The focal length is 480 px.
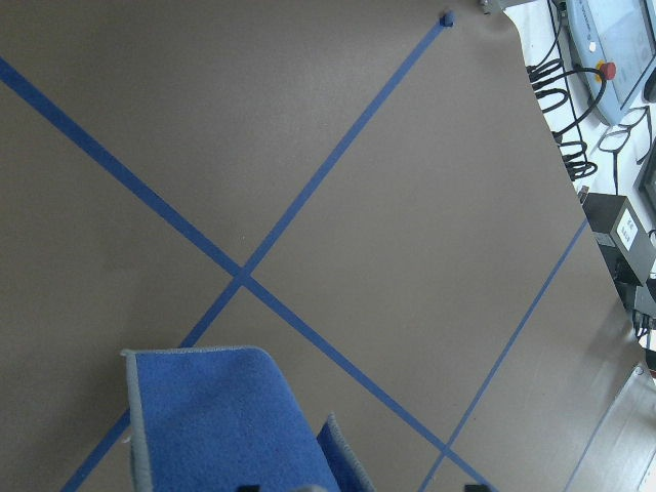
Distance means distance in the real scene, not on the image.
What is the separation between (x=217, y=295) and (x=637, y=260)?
89.1 centimetres

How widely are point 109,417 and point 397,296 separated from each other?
11.55 inches

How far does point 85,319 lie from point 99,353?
0.028m

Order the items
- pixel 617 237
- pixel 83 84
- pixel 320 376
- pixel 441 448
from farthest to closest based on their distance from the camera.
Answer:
pixel 617 237
pixel 441 448
pixel 320 376
pixel 83 84

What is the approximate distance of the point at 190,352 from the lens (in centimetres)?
35.5

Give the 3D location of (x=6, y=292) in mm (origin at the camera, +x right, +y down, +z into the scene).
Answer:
(-205, 28, 302)

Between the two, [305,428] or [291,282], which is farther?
[291,282]

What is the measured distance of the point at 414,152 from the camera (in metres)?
0.486

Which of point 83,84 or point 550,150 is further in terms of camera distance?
point 550,150

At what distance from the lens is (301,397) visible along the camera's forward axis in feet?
1.512

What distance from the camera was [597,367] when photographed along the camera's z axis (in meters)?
0.839

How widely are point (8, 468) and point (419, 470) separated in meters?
0.445

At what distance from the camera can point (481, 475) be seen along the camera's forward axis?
680mm

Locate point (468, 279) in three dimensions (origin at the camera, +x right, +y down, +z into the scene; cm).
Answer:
(17.0, 3.7, 57.8)

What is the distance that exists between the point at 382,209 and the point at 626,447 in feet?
2.988

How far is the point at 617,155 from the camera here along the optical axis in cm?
94.6

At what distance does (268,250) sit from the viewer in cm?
40.8

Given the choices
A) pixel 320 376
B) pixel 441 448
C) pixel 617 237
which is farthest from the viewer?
pixel 617 237

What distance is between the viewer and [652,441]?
1098 millimetres

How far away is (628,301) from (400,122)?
0.797 meters

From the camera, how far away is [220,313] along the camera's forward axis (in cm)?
39.3

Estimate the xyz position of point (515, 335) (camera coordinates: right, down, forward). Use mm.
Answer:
(259, 120, 661)

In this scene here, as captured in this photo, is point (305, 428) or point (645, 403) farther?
point (645, 403)
